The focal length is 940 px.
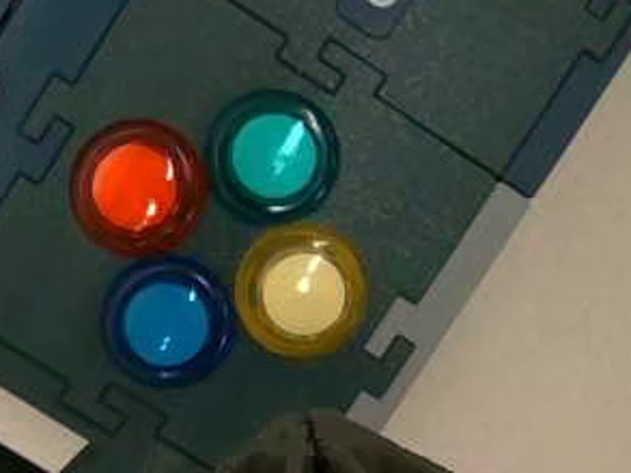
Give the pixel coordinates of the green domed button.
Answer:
[276,155]

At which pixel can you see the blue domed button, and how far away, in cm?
[166, 323], 22.1 cm

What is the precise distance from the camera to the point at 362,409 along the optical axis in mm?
236

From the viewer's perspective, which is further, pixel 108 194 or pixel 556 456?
pixel 556 456

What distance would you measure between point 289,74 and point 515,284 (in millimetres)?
136

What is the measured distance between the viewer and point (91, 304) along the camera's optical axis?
0.743ft

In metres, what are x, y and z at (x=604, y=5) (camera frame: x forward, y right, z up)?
(0.237, 0.070, 0.056)

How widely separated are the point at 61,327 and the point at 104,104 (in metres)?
0.06

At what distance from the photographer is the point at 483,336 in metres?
0.33

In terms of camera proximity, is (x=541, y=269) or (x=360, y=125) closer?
(x=360, y=125)

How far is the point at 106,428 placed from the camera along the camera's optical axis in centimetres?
22.9

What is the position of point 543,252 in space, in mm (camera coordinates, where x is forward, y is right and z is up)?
(328, 78, -6)

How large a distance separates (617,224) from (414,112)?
0.422ft

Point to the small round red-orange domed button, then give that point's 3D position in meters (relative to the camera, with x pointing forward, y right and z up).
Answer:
(134, 188), at (0.218, -0.043, 0.011)

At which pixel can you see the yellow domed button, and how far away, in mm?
[302,293], 224 mm

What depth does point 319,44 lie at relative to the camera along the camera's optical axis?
230mm

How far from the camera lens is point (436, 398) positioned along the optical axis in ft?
1.07

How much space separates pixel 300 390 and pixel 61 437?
11.8 cm

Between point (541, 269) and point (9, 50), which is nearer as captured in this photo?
point (9, 50)

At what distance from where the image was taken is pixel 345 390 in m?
0.23

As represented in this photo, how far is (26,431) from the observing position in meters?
0.31
